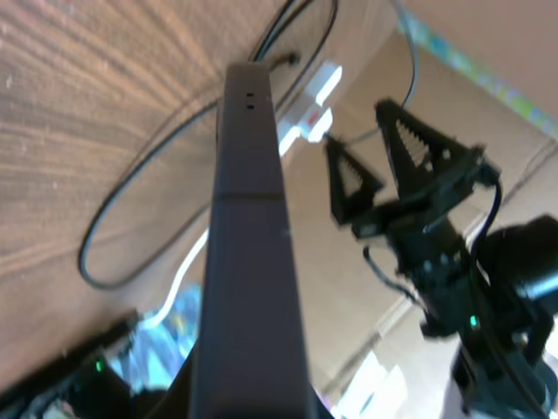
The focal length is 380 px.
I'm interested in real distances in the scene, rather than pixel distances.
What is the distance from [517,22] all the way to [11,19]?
30.99 inches

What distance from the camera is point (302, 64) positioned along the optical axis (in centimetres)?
45.8

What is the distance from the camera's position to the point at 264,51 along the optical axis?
1.066 ft

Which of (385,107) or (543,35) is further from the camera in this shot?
(543,35)

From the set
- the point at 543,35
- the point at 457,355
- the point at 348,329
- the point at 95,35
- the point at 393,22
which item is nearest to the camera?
the point at 95,35

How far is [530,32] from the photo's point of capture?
676 mm

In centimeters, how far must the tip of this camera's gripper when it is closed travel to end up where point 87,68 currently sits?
14.7

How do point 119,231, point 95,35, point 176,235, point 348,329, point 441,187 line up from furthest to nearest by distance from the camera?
point 348,329 > point 176,235 > point 119,231 > point 441,187 > point 95,35

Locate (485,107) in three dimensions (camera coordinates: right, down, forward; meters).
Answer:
(0.485, -0.241, 0.928)

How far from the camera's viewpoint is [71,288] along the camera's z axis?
32.0cm

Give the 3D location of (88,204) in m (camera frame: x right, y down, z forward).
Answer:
(-0.132, -0.004, 0.252)

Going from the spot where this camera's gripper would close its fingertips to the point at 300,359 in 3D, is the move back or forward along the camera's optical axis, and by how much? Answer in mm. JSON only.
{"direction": "back", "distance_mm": 37}

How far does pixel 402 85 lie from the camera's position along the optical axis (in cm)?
93.7

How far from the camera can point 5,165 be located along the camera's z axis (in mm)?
163

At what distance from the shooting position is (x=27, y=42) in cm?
13.4

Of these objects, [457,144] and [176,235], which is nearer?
[457,144]

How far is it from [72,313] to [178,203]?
158 mm

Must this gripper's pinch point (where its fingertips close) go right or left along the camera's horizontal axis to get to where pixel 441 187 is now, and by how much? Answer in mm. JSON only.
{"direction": "right", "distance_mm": 132}

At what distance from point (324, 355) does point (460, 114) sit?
68.5 centimetres

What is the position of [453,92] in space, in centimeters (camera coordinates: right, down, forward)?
(41.6, -27.9, 93.4)

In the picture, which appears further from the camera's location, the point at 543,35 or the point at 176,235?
the point at 543,35

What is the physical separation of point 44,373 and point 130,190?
0.283 m

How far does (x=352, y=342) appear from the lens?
981mm

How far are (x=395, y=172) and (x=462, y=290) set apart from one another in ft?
0.400

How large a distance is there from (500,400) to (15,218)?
15.20 inches

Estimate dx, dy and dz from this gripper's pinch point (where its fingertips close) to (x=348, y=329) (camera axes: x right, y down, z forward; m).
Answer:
(0.183, 0.274, 0.887)

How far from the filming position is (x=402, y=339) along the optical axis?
0.963 meters
